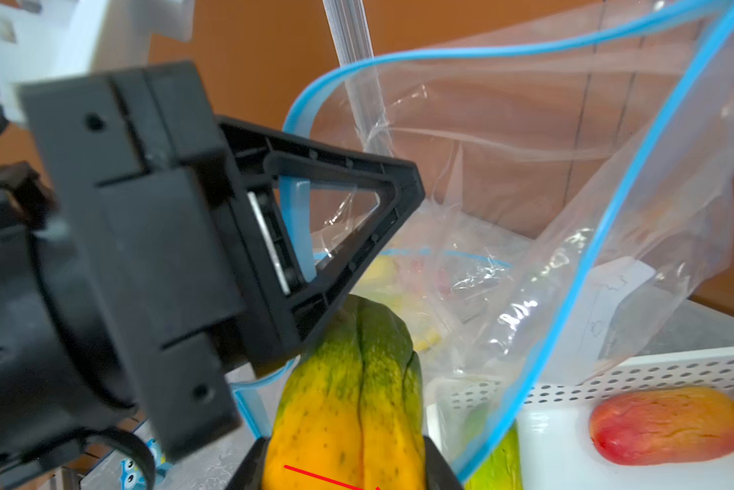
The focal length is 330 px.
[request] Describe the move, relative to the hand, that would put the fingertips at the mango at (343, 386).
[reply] Move 0.00m left, 0.02m up and 0.00m forward.
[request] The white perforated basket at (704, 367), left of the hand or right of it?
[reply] Right, no doubt.
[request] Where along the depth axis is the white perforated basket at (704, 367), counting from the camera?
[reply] Estimated at 0.30m.
